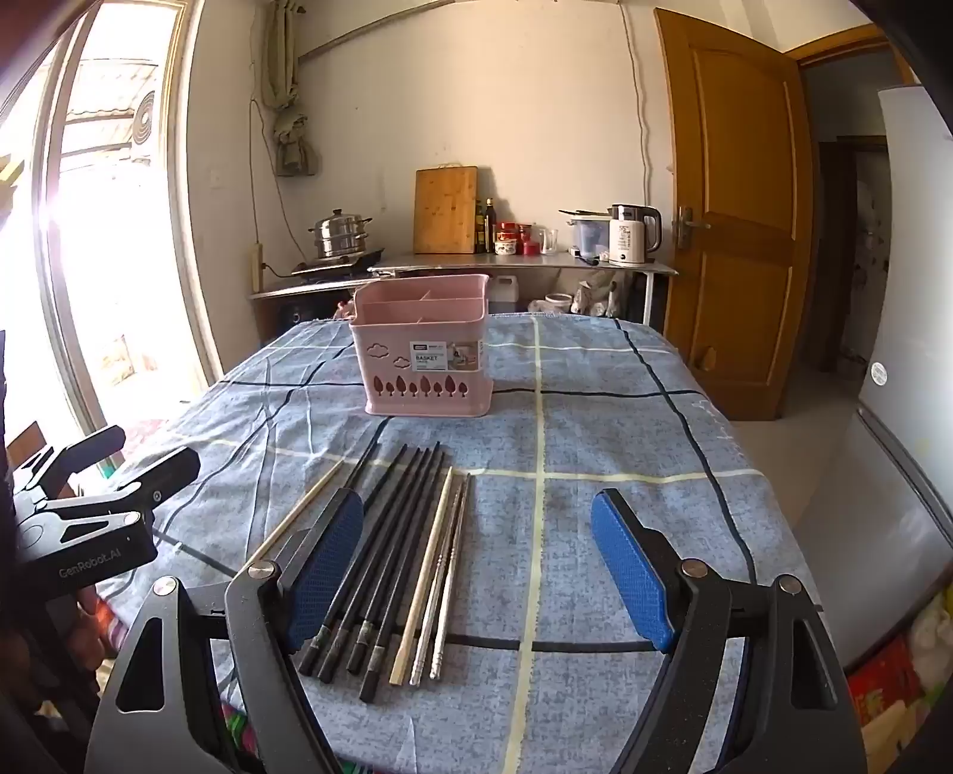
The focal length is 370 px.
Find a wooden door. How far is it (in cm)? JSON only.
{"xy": [739, 227], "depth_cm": 110.0}
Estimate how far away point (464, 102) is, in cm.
133.6
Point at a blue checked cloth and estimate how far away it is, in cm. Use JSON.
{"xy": [596, 429], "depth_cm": 35.9}
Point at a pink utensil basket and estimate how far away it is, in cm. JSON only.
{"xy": [420, 355], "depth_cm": 38.1}
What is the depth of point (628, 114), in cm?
123.3
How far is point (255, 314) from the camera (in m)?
1.504
